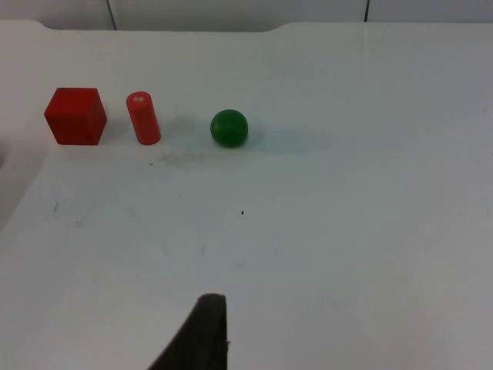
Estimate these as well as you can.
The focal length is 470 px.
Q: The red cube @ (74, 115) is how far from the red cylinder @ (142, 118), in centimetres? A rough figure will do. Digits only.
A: 8
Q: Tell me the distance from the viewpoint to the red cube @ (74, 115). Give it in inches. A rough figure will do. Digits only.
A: 21
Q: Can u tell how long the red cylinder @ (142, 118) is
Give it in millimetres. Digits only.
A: 66
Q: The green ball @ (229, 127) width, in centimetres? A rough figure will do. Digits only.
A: 4
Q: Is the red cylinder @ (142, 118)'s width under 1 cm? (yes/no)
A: No
